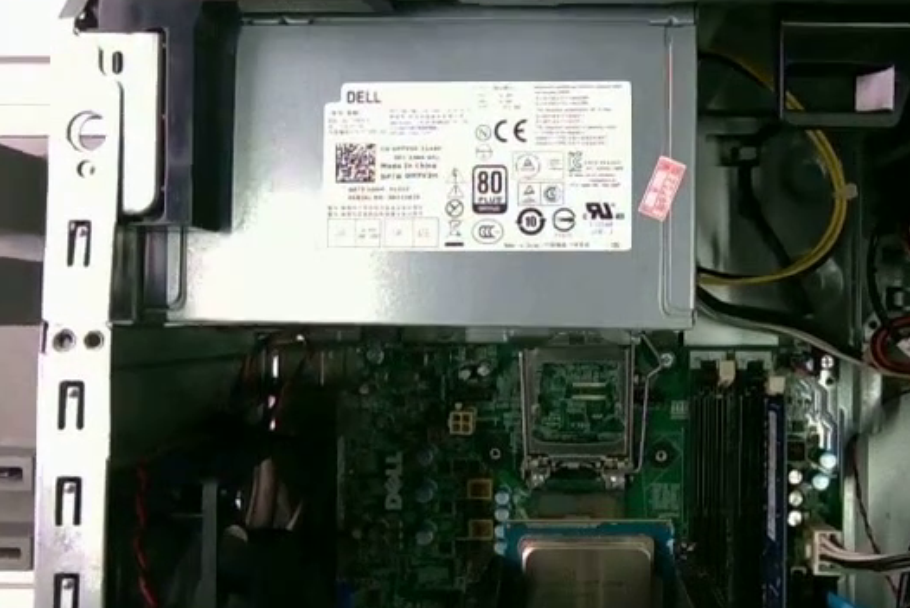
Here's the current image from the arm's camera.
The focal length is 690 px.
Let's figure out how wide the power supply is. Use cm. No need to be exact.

The breadth of the power supply is about 8 centimetres.

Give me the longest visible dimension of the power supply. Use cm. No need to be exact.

The real-world length of the power supply comes to approximately 12 centimetres.

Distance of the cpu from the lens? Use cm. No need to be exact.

Looking through the camera, the cpu is about 15 centimetres away.

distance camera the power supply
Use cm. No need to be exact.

The power supply appears at a camera distance of 17 centimetres.

